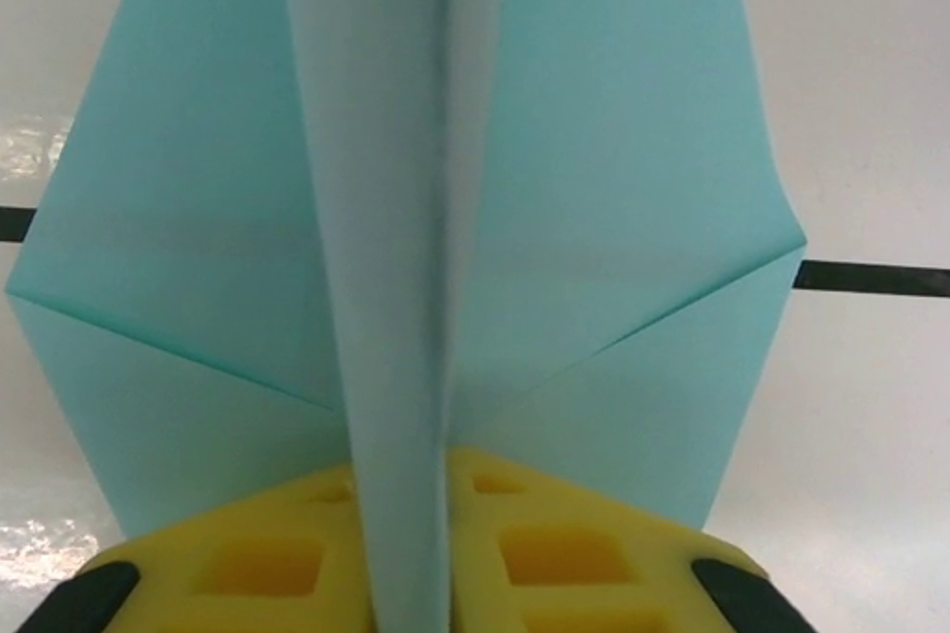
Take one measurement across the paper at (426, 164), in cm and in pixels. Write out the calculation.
Real span ≈ 8.5 cm
Opposite edges: (110, 39), (781, 305)
Apparent span = sqrt((781 - 110)^2 + (305 - 39)^2) = 722 px
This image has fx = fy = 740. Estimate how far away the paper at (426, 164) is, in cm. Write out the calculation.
Distance from the camera = focal length * real span / apparent span = 740 * 8.5 / 722 = 8.7 cm
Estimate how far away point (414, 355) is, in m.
0.09
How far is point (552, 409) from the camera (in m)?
0.09
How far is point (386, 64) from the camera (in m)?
0.08
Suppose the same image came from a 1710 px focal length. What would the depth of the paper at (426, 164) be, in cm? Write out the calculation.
Distance from the camera = focal length * real span / apparent span = 1710 * 8.5 / 722 = 20.1 cm
